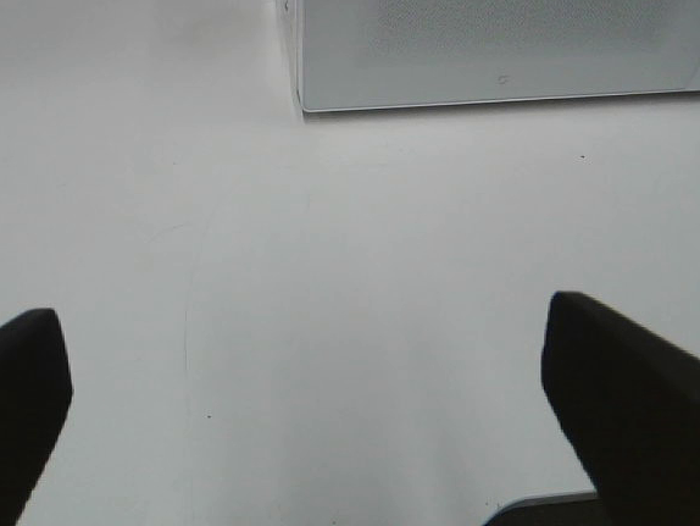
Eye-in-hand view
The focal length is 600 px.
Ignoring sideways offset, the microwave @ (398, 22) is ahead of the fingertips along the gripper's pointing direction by 0.388 meters.
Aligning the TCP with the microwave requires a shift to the right.
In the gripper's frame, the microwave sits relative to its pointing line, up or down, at 0.039 meters up.
